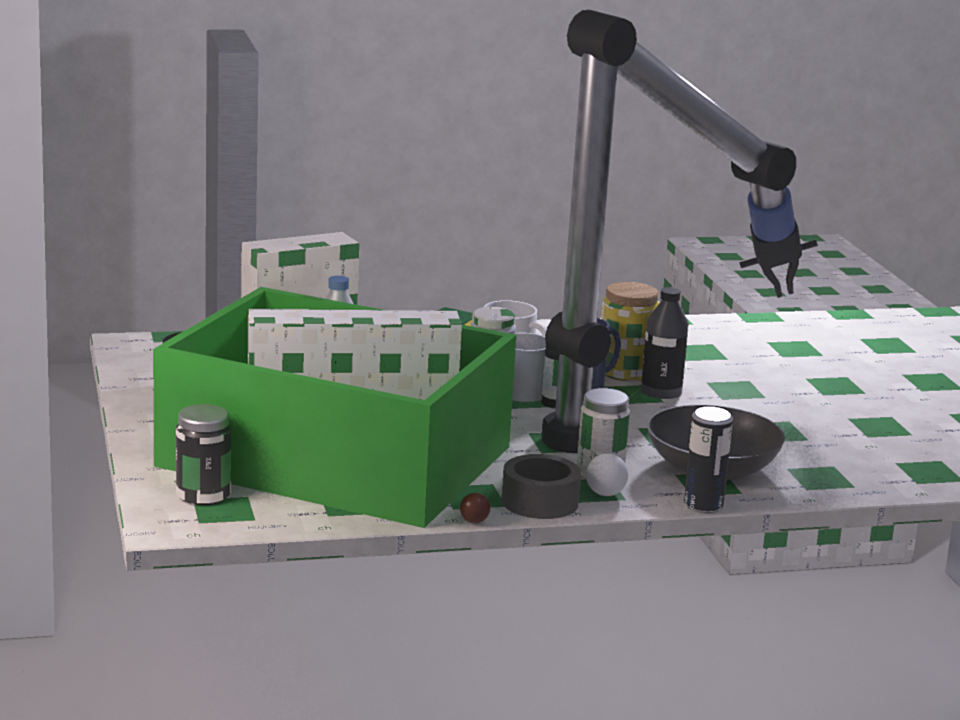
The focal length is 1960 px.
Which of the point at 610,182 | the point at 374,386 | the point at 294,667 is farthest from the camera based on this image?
the point at 610,182

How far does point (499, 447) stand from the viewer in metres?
2.741

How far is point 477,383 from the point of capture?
2.608 m

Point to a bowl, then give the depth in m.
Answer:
[745,443], 2.791 m

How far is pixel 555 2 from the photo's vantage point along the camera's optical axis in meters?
5.271

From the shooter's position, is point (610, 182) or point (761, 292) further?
point (610, 182)

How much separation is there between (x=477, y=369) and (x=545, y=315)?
9.858ft

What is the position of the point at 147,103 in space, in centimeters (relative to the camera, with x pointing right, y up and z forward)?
(-86.8, 66.9, 511.9)

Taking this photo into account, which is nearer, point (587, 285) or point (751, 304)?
point (587, 285)

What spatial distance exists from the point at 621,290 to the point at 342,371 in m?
0.563

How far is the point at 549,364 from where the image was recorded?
2.908 m

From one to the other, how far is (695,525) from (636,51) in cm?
63.5

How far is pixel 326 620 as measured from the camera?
404.7 centimetres

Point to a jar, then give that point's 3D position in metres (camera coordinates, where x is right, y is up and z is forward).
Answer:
(603, 426), at (0.167, -0.090, 2.646)

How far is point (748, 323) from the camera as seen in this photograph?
3337 mm

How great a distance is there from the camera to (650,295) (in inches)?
118.73

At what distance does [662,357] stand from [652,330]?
4.4 centimetres

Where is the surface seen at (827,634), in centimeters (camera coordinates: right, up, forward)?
(72.8, -57.5, 410.7)

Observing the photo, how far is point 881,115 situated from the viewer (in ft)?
18.400
